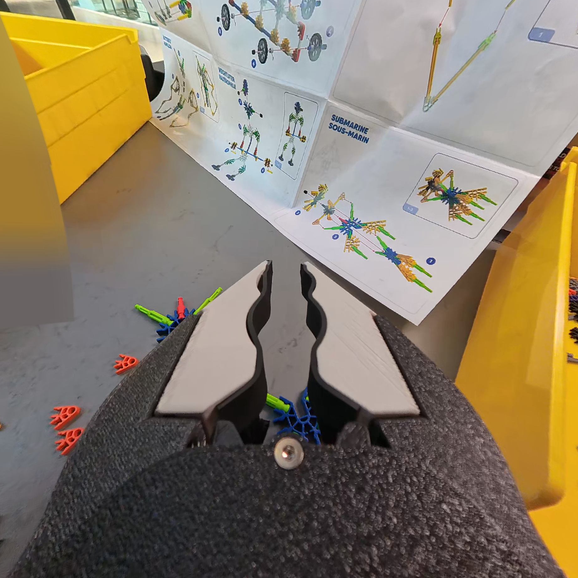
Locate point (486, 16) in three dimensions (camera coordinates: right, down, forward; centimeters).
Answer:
(14.1, -19.5, 18.4)

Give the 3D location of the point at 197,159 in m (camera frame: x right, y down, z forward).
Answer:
(-0.128, -0.179, 0.353)

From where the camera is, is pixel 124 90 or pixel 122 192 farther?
pixel 124 90

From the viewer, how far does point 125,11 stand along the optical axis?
12.685 feet

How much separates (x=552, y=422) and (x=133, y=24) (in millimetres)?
5568

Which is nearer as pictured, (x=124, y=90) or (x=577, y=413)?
(x=577, y=413)

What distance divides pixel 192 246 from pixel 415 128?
23.2cm

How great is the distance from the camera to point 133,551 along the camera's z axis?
0.129 ft

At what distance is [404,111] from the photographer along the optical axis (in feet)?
0.74

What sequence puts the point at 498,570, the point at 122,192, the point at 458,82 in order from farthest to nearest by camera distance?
the point at 122,192, the point at 458,82, the point at 498,570

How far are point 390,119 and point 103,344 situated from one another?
0.31 m

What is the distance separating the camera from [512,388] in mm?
111

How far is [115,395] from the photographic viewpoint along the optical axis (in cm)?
6.7

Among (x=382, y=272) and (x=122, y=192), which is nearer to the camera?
(x=382, y=272)

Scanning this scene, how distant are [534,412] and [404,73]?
0.843ft

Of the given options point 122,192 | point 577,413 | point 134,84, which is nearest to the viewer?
point 577,413

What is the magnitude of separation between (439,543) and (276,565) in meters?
0.03

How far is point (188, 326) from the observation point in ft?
0.30

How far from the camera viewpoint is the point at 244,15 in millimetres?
251

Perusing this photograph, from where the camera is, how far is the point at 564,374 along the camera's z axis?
3.54 inches

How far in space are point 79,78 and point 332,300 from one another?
36.8 cm

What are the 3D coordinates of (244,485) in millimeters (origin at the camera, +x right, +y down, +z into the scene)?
(-8, 37, 47)

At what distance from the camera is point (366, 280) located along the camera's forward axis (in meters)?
0.22
